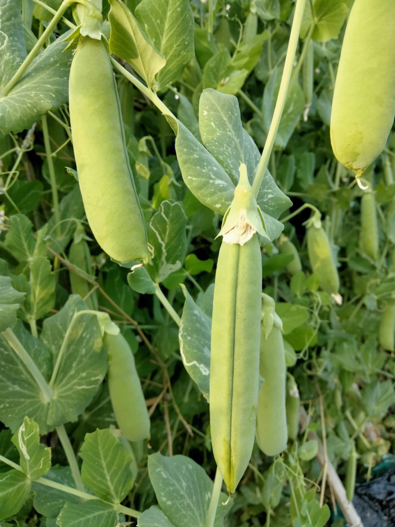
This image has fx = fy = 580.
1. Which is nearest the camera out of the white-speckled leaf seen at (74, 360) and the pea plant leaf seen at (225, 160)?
pea plant leaf
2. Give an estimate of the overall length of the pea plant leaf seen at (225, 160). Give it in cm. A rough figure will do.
5
